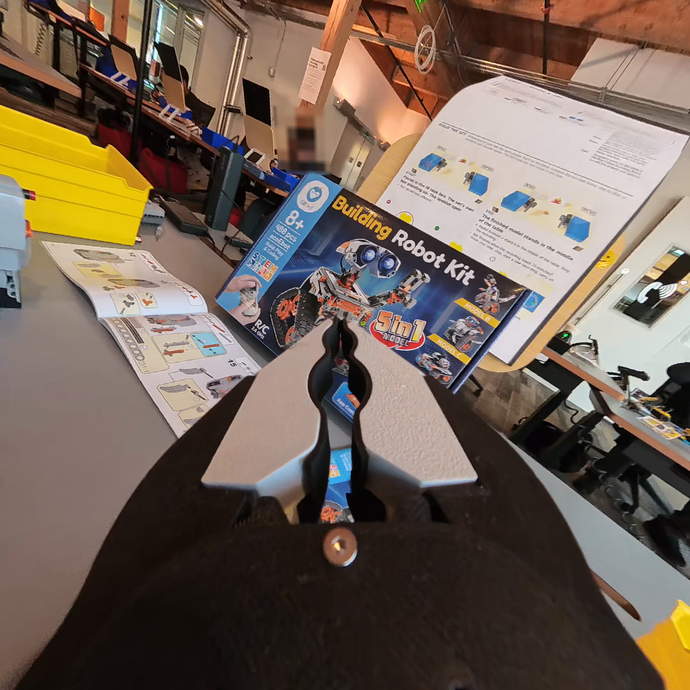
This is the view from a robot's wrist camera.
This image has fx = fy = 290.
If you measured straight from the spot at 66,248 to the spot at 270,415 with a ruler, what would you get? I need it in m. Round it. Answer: 0.49 m
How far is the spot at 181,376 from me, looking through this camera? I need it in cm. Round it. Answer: 29 cm
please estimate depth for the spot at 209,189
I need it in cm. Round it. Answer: 294 cm
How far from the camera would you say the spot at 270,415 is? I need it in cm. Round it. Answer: 8 cm
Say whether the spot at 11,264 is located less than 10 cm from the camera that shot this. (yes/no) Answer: no
